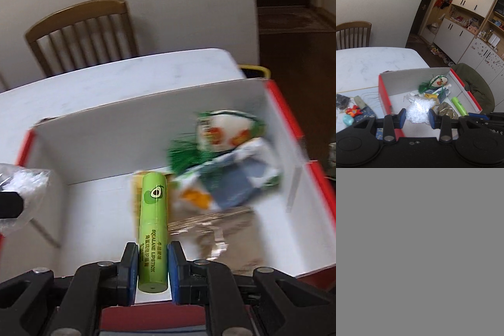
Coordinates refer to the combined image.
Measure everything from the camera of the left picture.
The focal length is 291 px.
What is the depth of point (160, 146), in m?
0.337
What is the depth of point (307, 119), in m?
1.310
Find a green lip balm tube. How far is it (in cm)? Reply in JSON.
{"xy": [152, 227], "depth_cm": 13.5}
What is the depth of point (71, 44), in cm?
109.0
